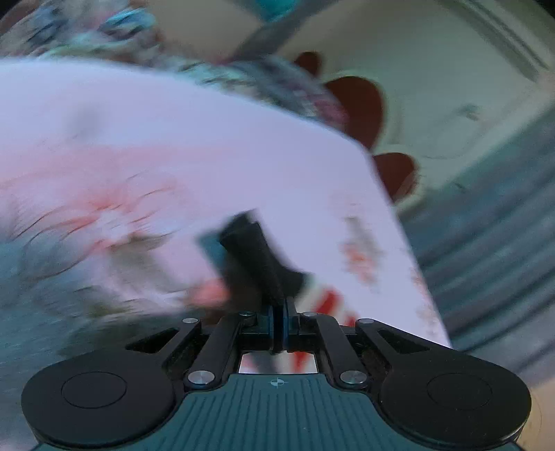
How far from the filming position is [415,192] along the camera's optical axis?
4.605 ft

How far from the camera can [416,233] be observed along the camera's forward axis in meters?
1.39

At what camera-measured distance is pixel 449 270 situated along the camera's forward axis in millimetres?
1290

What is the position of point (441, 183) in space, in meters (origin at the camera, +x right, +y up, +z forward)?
(1.000, 0.344, 1.329)

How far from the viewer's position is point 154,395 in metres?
0.05

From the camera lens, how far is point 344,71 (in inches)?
60.43

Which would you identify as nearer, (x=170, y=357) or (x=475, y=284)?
(x=170, y=357)

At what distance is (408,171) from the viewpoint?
141.5 centimetres

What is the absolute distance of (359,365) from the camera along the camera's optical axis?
0.07 meters

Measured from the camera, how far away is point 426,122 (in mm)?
1323

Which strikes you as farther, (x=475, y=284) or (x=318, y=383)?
(x=475, y=284)

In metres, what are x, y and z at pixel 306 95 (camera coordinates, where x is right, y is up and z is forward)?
(0.133, 0.664, 1.059)

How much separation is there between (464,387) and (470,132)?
1.76 m

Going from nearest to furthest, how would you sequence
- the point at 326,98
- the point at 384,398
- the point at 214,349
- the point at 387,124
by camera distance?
the point at 384,398 < the point at 214,349 < the point at 326,98 < the point at 387,124

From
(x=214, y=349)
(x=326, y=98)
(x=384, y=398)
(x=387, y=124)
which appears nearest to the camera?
(x=384, y=398)

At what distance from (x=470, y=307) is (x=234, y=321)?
1.68 m

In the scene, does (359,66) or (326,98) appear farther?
(359,66)

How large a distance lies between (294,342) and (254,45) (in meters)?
1.91

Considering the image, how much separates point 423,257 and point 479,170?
0.65m

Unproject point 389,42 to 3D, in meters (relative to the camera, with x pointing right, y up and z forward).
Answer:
(0.804, 1.425, 1.339)

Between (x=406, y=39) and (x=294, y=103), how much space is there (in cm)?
120.6

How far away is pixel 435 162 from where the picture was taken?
1332 mm

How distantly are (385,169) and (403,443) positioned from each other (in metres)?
1.66
